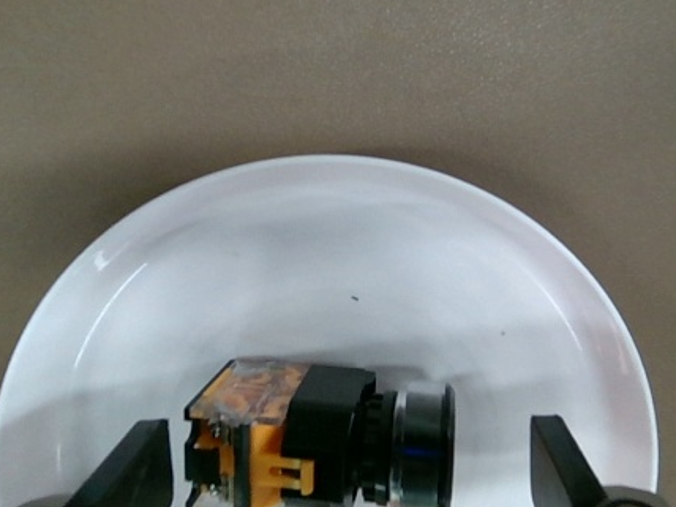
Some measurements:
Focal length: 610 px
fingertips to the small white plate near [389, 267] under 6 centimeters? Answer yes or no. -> yes
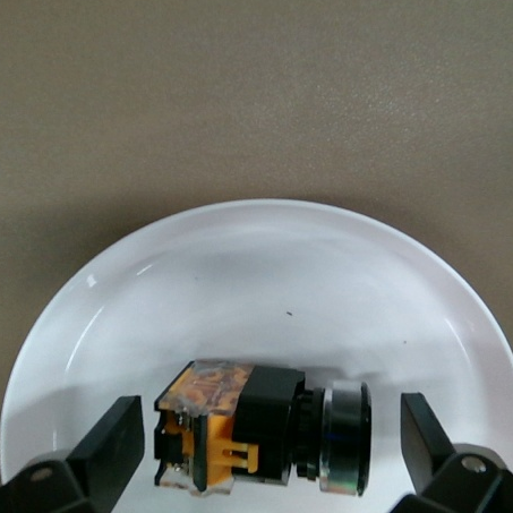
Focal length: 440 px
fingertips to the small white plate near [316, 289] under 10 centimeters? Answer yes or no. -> yes
